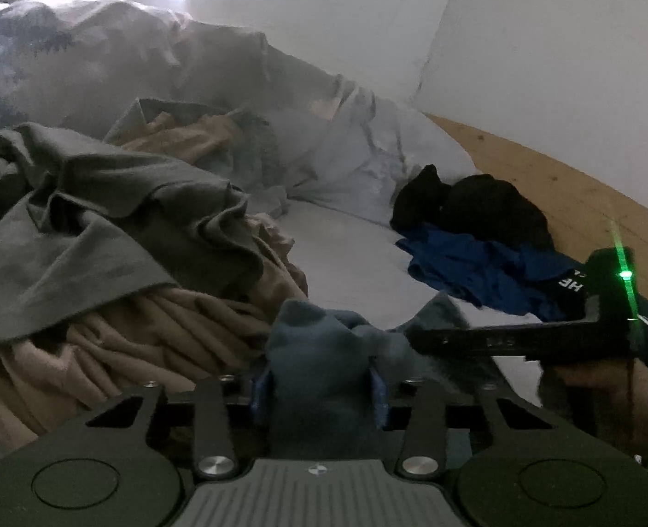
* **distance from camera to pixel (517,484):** 4.7 centimetres
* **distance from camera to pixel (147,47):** 38.9 centimetres
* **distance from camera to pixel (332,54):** 113.6 centimetres
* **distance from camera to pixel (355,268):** 45.9 centimetres
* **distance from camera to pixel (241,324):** 14.0 centimetres
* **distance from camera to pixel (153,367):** 11.5 centimetres
